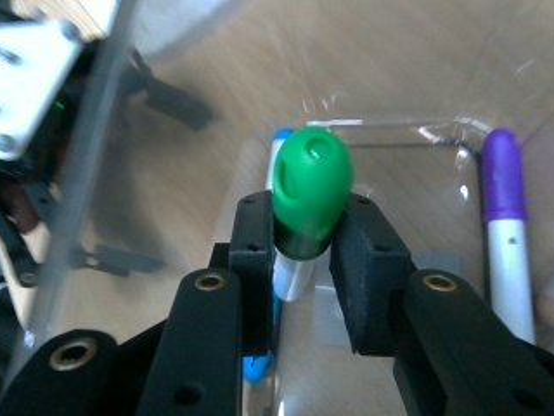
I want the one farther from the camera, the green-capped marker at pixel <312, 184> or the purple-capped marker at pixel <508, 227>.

purple-capped marker

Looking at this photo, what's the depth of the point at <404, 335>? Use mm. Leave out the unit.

74

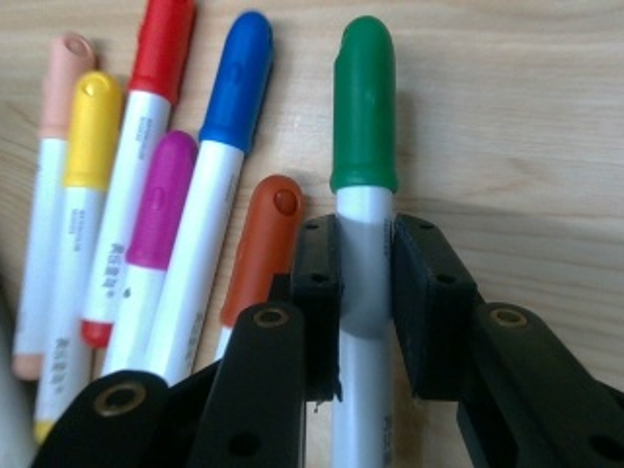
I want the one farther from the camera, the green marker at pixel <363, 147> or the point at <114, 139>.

point at <114, 139>

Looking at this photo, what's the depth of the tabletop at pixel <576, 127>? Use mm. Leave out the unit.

112

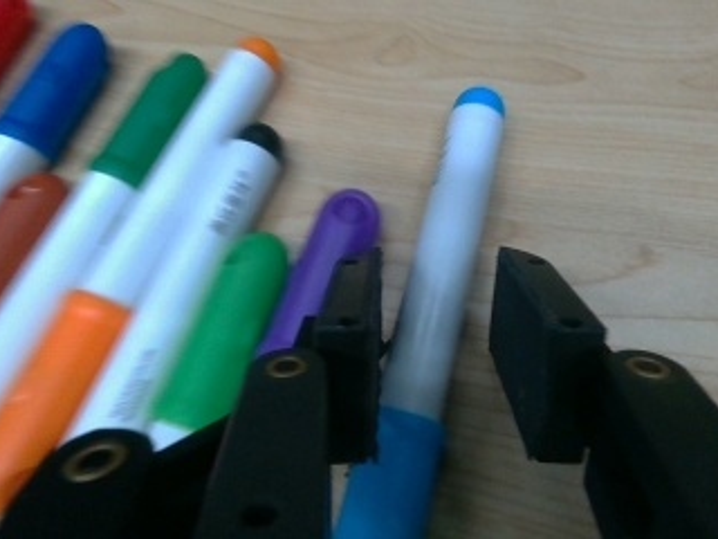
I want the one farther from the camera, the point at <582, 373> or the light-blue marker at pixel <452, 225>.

light-blue marker at pixel <452, 225>

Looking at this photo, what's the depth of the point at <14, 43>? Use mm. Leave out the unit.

172

